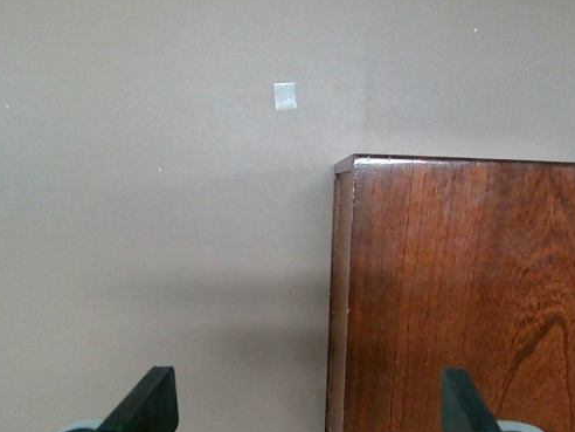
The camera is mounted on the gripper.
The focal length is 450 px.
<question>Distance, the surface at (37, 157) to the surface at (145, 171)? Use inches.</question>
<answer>Best guess: 4.9 in.</answer>
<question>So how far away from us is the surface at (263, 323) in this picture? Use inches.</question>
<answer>About 21.4 in.</answer>
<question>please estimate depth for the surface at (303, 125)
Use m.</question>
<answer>The camera is 0.529 m from the surface at (303, 125).</answer>
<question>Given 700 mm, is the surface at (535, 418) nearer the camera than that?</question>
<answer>Yes.</answer>
